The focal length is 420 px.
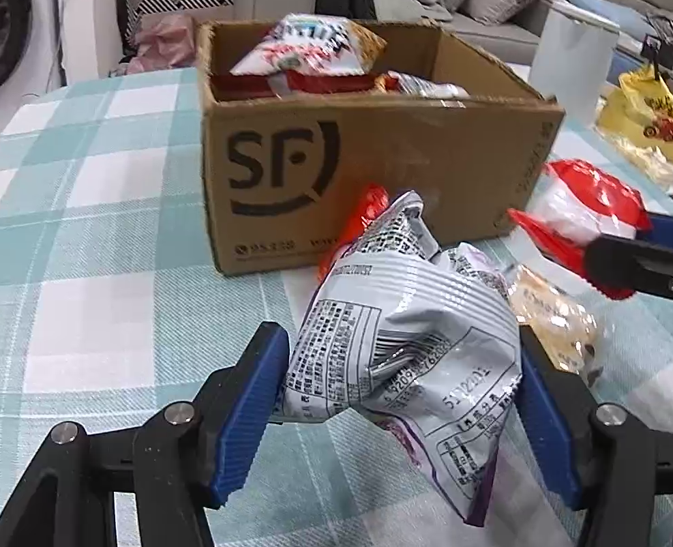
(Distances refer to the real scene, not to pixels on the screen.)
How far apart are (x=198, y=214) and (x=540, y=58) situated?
88.2 centimetres

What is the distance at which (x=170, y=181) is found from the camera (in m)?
0.378

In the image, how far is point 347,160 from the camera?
0.817 feet

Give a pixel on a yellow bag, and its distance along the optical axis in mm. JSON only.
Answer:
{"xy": [652, 114], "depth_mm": 787}

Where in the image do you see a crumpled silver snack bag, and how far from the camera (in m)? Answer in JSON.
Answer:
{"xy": [408, 331], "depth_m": 0.097}

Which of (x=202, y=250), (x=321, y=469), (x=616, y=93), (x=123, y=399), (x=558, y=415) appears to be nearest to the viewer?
(x=558, y=415)

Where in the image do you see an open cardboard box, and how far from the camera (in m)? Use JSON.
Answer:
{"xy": [379, 176], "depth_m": 0.264}

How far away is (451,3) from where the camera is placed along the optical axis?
187.1cm

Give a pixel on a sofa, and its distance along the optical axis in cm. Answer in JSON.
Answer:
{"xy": [494, 38], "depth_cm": 166.9}

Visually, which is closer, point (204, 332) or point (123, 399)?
point (123, 399)

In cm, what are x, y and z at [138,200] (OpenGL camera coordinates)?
(-18.5, 6.2, -35.5)

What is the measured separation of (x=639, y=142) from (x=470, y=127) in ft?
3.030

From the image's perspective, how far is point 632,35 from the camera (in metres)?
1.955

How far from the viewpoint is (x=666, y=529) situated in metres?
0.147

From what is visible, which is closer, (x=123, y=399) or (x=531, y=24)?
(x=123, y=399)

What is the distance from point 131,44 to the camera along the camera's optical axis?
2.096 meters

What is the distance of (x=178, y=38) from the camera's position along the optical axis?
2053 mm

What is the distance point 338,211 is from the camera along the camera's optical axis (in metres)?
0.278

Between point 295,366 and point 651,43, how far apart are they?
177.8 cm

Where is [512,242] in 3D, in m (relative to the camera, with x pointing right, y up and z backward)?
(0.141, 0.023, -0.317)

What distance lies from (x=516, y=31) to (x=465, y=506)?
2397mm
